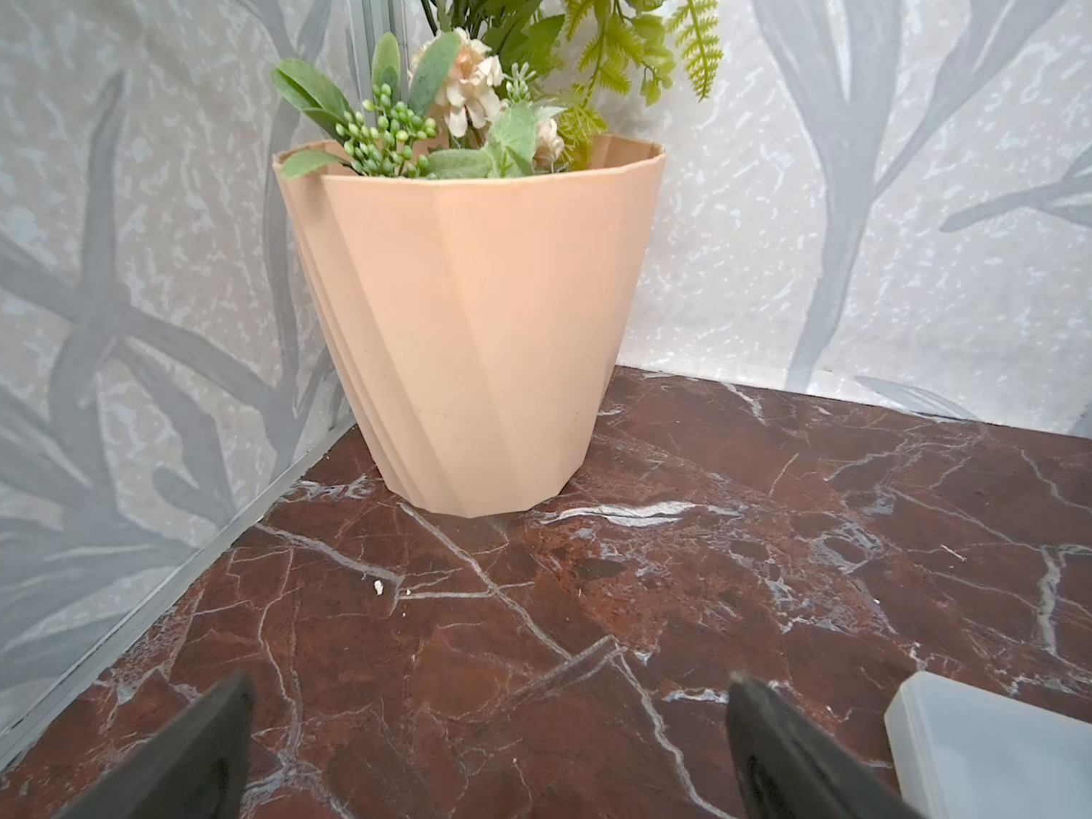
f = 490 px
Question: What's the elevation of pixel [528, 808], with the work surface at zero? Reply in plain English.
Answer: Its height is 0.0 centimeters.

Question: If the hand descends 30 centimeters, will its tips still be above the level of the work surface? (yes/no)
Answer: no

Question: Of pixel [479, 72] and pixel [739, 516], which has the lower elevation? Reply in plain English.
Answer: Pixel [739, 516] is lower.

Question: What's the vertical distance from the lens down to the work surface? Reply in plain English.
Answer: It's 21.2 centimeters up.

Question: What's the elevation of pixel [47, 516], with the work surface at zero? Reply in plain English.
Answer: It's 3.5 centimeters up.

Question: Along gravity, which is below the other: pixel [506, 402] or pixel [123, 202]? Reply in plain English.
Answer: It's pixel [506, 402].

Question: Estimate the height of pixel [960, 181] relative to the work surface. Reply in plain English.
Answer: Its height is 15.0 centimeters.

